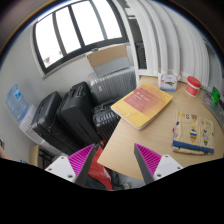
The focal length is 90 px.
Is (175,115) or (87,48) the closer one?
(175,115)

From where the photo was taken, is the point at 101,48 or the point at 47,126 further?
the point at 101,48

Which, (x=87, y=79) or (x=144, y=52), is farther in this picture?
(x=87, y=79)

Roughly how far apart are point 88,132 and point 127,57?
0.772 m

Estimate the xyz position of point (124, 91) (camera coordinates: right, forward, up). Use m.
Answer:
(0.119, 0.827, 0.196)

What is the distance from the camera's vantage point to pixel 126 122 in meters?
0.317

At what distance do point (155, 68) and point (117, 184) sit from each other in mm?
938

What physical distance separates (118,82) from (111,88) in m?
0.083

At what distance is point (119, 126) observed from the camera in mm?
313

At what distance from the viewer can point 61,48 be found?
0.654 metres

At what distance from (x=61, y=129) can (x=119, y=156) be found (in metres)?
0.601

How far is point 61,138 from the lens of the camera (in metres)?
0.648

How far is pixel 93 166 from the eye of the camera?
0.735 m

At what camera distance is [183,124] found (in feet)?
0.784

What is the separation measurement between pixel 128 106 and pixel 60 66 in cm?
86.3

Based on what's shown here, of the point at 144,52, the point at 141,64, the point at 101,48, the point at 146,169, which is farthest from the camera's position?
the point at 101,48

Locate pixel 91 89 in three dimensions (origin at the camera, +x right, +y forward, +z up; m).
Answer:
(-0.183, 0.746, 0.198)

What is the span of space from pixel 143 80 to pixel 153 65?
12.7 centimetres

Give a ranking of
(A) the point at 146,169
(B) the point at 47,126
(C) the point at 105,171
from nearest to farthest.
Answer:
(A) the point at 146,169, (B) the point at 47,126, (C) the point at 105,171

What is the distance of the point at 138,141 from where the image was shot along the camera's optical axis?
0.255 m

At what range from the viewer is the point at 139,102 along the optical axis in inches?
13.45

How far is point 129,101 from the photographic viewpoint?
14.13 inches

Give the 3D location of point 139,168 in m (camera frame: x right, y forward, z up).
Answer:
(0.075, 0.194, -0.156)
